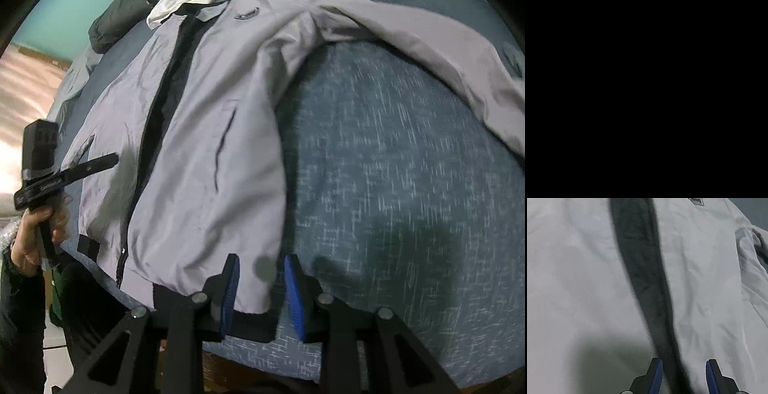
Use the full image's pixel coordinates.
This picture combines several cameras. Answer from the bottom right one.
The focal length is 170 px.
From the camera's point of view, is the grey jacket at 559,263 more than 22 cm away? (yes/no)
no

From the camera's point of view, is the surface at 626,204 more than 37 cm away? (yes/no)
no

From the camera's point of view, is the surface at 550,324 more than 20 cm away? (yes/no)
no

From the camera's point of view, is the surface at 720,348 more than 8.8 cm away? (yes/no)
yes

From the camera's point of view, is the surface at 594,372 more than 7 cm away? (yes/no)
yes

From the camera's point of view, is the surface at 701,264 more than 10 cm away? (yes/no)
yes

